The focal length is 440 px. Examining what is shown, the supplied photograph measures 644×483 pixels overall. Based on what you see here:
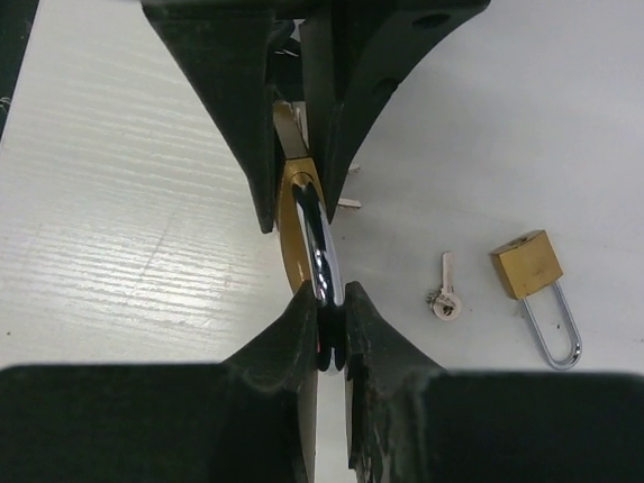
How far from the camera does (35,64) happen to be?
0.21 meters

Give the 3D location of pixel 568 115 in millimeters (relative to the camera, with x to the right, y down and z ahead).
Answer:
(129, -66, 225)

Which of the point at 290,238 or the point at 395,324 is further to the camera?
the point at 395,324

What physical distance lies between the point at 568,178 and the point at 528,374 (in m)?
0.23

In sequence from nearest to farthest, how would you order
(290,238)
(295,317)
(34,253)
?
(295,317), (290,238), (34,253)

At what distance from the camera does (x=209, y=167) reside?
209mm

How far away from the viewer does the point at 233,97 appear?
10.9 centimetres

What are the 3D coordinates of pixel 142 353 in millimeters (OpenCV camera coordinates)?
(-82, 51, 203)

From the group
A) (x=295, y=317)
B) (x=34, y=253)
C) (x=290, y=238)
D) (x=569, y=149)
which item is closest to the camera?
(x=295, y=317)

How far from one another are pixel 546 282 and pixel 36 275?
0.24 metres

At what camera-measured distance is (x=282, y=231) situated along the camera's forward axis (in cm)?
16.1

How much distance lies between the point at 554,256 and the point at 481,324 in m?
0.05

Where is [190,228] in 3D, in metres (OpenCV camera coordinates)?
(-0.061, -0.006, 0.207)

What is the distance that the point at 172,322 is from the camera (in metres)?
0.20

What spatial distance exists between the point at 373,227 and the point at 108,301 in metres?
0.13

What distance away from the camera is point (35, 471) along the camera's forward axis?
0.099 ft

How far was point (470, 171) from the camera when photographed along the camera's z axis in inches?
8.63

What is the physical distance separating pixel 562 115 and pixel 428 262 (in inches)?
4.20

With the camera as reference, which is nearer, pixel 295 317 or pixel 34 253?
pixel 295 317

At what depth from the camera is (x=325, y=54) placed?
0.12 m

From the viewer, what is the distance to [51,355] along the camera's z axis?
200 mm

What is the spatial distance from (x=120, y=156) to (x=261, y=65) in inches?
5.24

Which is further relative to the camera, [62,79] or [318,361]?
[62,79]
